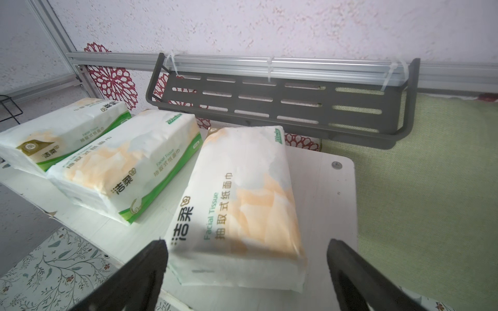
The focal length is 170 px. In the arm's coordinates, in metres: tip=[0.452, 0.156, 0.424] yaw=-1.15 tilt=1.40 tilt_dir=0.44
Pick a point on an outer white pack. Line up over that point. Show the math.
Outer white pack: at (232, 238)
Spot straight below the gripper: (248, 256)
Gap right in the picture ≈ -0.009 m
Gap up in the picture ≈ 0.009 m
Picture right, in the arm's axes = (cos(yaw), sin(yaw)) = (cos(-1.15), sin(-1.15)) = (0.408, -0.913)
Picture up, in the arm's axes = (-sin(yaw), cos(yaw)) = (0.913, 0.408)
Move = gap right × picture right + gap up × picture up = -0.009 × (0.408, -0.913) + 0.009 × (0.913, 0.408) = (0.005, 0.012) m
Target = tip + move = (0.452, 0.156) + (0.005, 0.012) = (0.457, 0.168) m
Distance to move = √(0.005² + 0.012²) = 0.013 m
Already lined up (within 0.02 m)? 0.013 < 0.02, so yes
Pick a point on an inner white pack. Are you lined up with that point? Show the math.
Inner white pack: at (42, 140)
Spot straight below the gripper: (248, 256)
Gap right in the picture ≈ -0.253 m
Gap up in the picture ≈ 0.130 m
Picture right, in the arm's axes = (cos(yaw), sin(yaw)) = (cos(-1.15), sin(-1.15)) = (0.408, -0.913)
Picture up, in the arm's axes = (-sin(yaw), cos(yaw)) = (0.913, 0.408)
Move = gap right × picture right + gap up × picture up = -0.253 × (0.408, -0.913) + 0.130 × (0.913, 0.408) = (0.015, 0.284) m
Target = tip + move = (0.452, 0.156) + (0.015, 0.284) = (0.467, 0.440) m
Distance to move = √(0.015² + 0.284²) = 0.284 m
Lined up (within 0.02 m)? 0.284 ≥ 0.02, so no
